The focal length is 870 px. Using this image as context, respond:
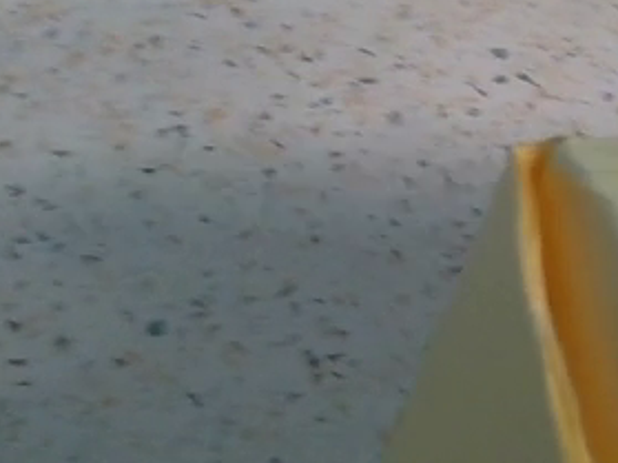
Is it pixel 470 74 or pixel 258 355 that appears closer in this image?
pixel 258 355

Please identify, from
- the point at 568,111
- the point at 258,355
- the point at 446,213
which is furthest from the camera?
the point at 568,111

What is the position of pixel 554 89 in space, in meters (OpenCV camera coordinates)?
(0.060, -0.035, 0.207)

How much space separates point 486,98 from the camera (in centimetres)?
20.0

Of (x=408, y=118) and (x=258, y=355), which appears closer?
(x=258, y=355)

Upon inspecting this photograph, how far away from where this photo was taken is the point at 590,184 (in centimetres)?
7.5

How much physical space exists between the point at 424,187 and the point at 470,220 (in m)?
0.012

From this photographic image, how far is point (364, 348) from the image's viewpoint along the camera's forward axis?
0.159 meters

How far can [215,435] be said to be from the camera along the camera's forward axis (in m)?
0.145

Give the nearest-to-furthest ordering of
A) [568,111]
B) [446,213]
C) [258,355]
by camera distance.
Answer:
[258,355]
[446,213]
[568,111]

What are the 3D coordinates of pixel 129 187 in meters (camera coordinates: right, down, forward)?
(-0.034, -0.008, 0.169)

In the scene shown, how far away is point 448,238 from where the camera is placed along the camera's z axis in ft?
0.577

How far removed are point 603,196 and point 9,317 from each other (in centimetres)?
10.9

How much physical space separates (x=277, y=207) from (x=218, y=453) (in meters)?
0.051

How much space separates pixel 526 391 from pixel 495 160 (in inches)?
4.91

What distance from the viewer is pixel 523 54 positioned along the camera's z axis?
0.695 ft

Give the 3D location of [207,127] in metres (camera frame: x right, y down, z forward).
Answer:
(-0.020, -0.021, 0.180)

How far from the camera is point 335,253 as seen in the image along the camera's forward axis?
0.169 meters

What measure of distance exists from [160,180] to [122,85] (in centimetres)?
2.5

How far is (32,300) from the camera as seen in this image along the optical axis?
0.153 m

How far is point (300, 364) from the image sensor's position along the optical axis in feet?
0.507

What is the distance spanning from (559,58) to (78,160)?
0.390ft
